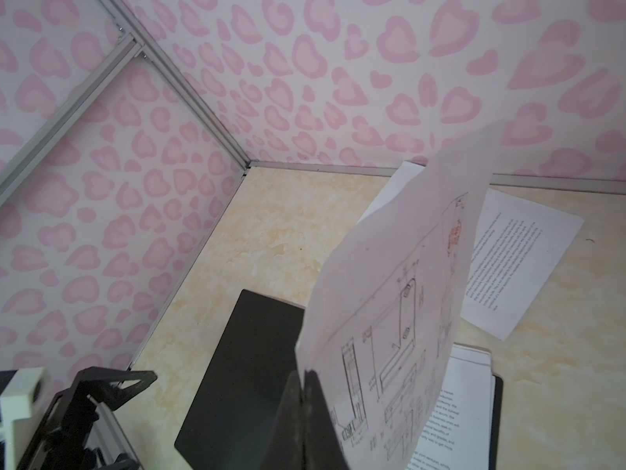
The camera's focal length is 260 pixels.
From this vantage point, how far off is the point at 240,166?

0.884 m

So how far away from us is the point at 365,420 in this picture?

0.128 m

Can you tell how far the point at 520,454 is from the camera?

0.308 m

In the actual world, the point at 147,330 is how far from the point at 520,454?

0.841 m

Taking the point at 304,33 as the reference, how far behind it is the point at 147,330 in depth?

0.310 m

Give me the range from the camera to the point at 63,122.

0.506 m

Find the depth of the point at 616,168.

0.395 m

